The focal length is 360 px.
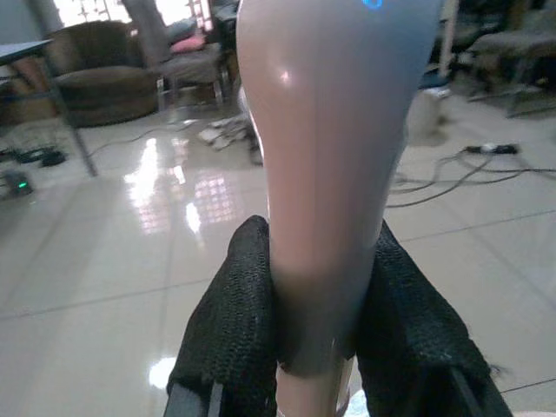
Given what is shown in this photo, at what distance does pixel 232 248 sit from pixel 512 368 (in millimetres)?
968

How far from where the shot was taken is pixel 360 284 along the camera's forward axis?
0.217 ft

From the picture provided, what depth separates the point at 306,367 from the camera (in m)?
0.08

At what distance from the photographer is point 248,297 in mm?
63

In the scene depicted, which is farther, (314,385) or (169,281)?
(169,281)

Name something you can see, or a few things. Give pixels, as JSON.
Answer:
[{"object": "pale pink broom grip", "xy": [334, 156]}]

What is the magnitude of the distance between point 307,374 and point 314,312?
0.075 ft

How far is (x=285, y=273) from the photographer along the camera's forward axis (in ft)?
0.21

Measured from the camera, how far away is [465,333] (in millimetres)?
67

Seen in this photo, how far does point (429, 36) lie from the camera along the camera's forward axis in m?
0.07

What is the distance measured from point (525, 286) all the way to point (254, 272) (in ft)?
3.72

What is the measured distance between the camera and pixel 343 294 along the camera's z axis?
6.5 centimetres

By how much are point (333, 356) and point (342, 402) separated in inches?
1.65

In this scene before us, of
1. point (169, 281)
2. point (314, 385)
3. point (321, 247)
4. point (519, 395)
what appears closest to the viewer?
point (321, 247)

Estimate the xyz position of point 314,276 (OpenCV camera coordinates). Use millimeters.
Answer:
(6, 12, 62)

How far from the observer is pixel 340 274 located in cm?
6.2

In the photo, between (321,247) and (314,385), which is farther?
(314,385)

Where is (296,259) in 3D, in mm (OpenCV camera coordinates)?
(3, 8, 61)
